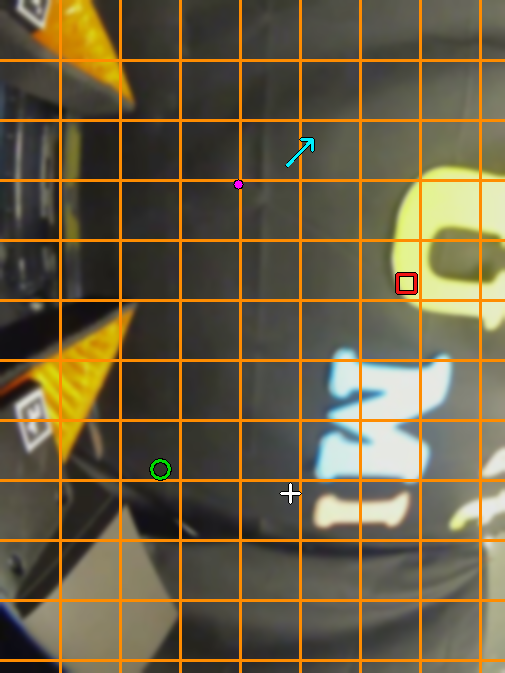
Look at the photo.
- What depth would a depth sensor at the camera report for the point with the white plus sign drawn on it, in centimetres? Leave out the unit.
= 95.4
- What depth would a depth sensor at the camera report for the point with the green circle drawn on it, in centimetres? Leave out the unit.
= 106.5
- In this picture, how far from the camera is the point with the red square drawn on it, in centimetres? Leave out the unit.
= 62.4
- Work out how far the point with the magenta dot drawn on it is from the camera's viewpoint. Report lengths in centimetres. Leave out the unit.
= 59.9
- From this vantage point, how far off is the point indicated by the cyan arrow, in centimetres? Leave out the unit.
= 52.1
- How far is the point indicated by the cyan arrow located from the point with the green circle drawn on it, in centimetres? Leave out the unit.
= 101.1
